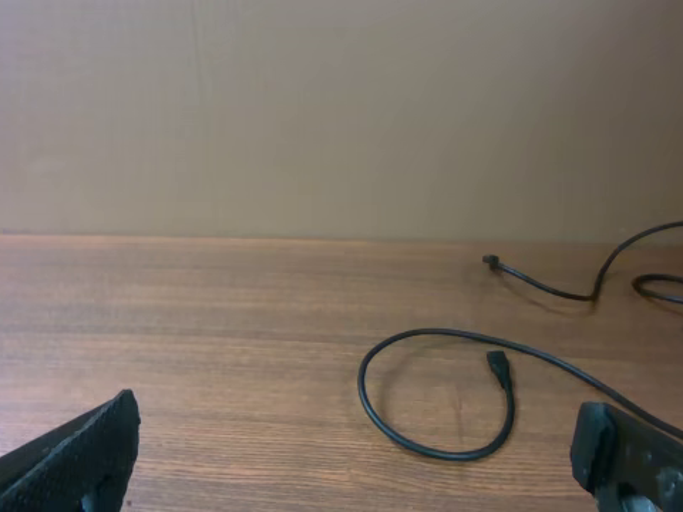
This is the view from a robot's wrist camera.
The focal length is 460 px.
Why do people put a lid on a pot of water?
A lid traps heat, so the water boils faster.
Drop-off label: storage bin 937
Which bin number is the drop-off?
The drop-off is storage bin 937.
Estimate how far from the lens point <207, 416> is. (Unit: millimeters)
350 mm
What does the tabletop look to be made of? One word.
Wood
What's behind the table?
There is a plain beige or grey wall-like panel behind it.
Taking 300 mm as the threshold, is point <44, 83> beyond it from the camera?
yes
What's the camera's distance to the plain wall at <339, 114>? (Unit: millimeters)
569 mm
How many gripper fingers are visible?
Two fingers
